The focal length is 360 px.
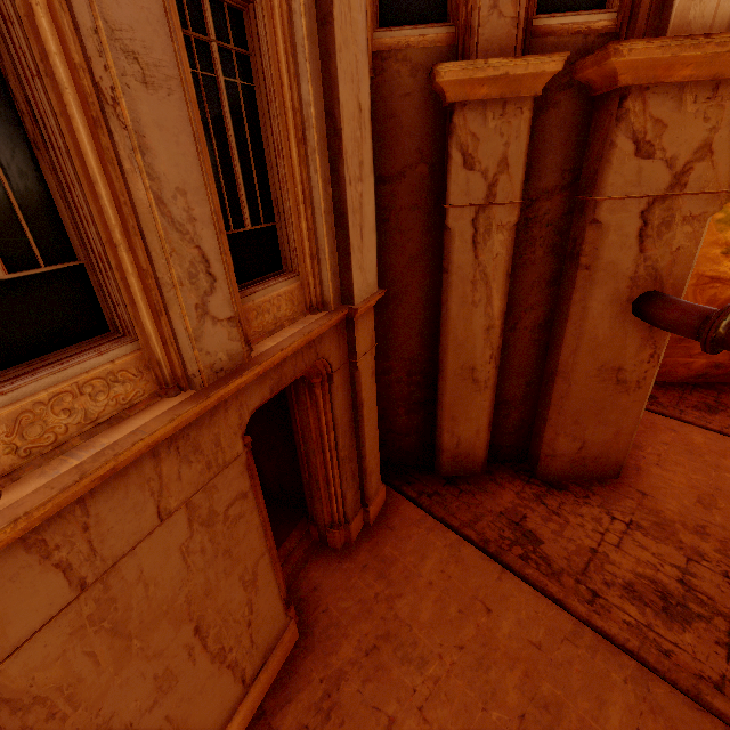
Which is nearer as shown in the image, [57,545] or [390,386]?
[57,545]

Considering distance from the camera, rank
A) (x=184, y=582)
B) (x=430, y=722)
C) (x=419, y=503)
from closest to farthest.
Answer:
1. (x=184, y=582)
2. (x=430, y=722)
3. (x=419, y=503)

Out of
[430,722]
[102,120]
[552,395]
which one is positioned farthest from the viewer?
[552,395]

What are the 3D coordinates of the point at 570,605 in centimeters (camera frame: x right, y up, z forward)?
(327, -381, 579)

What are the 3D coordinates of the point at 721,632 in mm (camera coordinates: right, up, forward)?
(5249, -3939, 5375)

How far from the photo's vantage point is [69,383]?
2.56 m

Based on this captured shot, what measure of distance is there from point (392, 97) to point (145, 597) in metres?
6.89

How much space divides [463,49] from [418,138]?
4.06 ft

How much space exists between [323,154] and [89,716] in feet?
18.7

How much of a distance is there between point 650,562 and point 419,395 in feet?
16.3

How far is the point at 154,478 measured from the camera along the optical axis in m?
3.01

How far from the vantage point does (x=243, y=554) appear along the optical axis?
13.8ft

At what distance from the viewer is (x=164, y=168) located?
2.67 metres

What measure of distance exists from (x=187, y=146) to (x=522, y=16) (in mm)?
5114

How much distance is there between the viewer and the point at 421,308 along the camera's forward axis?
23.1 feet

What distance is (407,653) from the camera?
5371 mm

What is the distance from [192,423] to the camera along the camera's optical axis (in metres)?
3.26

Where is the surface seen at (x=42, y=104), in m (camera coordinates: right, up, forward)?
(-1.97, 1.60, 2.23)

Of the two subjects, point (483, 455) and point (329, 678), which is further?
point (483, 455)

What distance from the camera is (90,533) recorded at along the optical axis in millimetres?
2619

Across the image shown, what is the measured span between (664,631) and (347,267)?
7.09m

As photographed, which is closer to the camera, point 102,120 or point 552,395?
point 102,120

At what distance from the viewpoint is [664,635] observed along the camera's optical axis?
5.38m
